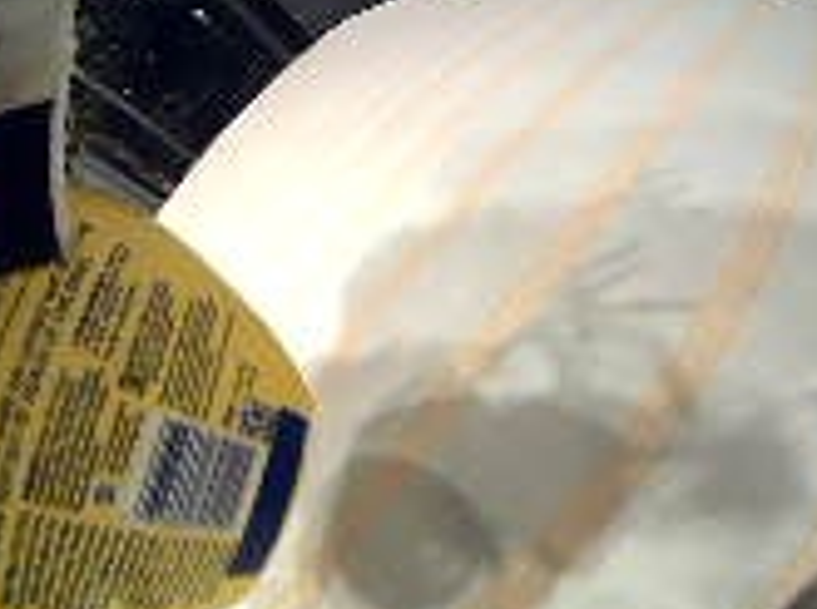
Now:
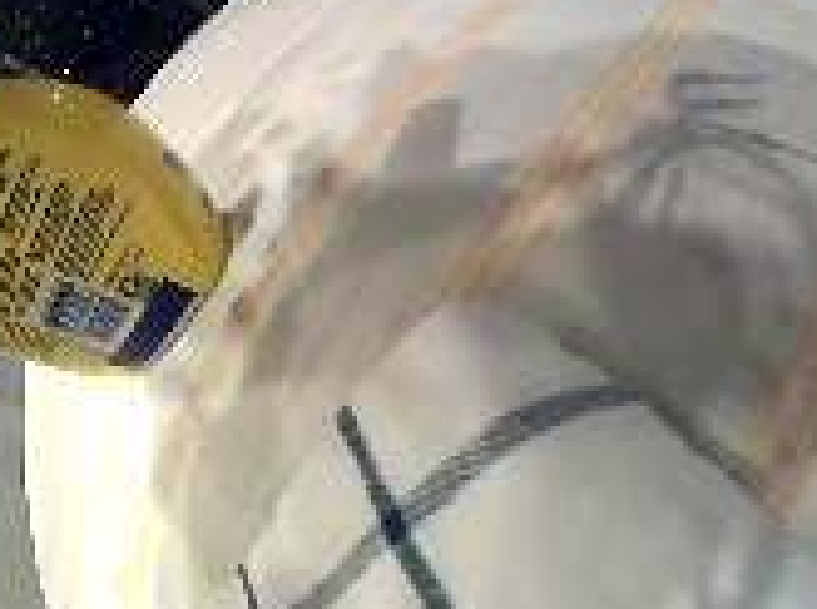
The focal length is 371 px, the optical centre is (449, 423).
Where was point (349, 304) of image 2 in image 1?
[743, 519]
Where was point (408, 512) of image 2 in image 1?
out of view
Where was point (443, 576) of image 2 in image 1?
out of view
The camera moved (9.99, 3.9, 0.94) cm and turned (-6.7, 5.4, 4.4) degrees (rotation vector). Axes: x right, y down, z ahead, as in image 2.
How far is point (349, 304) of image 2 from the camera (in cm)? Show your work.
Match in image 1: (743, 519)
Lens distortion: too large to triangulate
Estimated depth ≈ 8.6 cm
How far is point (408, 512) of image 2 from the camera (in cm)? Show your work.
Match in image 1: out of view, so can't triangulate
Estimated depth ≈ 4.7 cm
